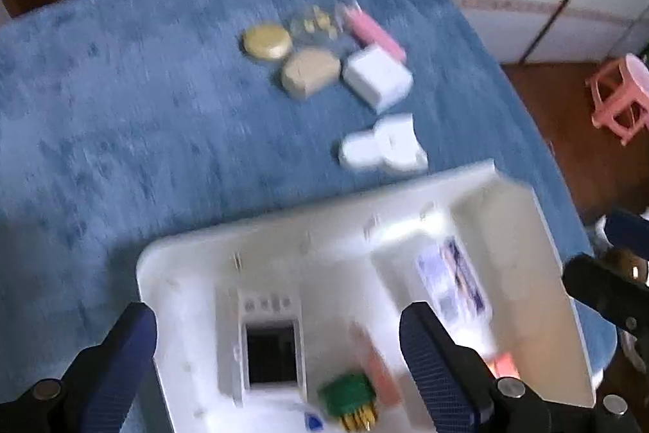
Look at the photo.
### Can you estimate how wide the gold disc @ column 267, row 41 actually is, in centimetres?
About 5.6 cm.

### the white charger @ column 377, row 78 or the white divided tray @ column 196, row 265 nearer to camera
The white divided tray.

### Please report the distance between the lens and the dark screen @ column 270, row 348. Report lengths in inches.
About 11.3 in.

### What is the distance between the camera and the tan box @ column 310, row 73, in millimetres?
About 386 mm.

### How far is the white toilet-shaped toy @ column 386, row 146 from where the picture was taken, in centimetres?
About 36.6 cm.

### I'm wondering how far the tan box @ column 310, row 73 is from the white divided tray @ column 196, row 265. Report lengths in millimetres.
About 223 mm.

